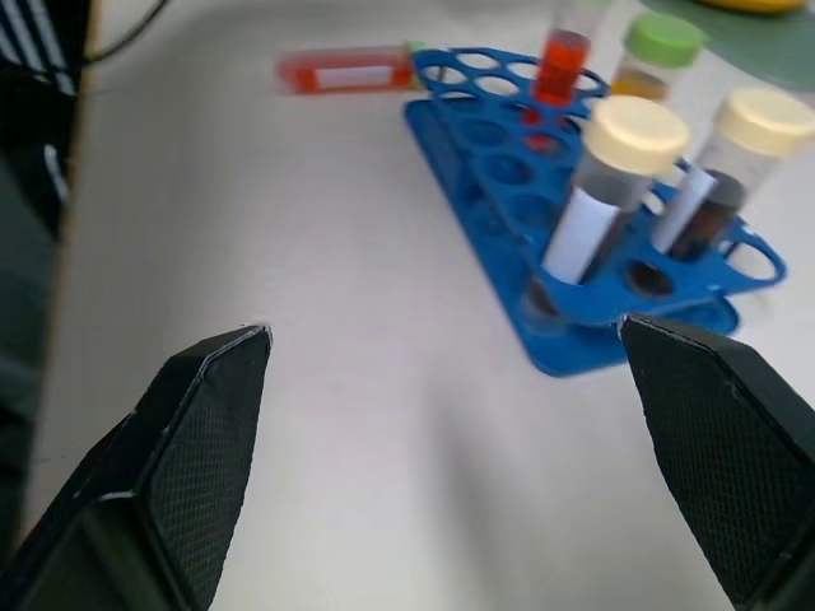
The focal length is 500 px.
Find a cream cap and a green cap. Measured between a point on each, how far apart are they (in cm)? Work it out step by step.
Cream cap: at (632, 134), depth: about 17.0 cm
Green cap: at (666, 41), depth: about 22.8 cm
Gap in the image plane: about 7.7 cm
Depth gap = 22.8 - 17.0 = 5.8 cm
Total distance = sqrt(gap in the image plane^2 + depth gap^2) = sqrt(7.7^2 + 5.8^2) = 9.6 cm
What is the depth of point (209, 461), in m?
0.07
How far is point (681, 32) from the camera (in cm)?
23.4
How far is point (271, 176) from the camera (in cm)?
31.7
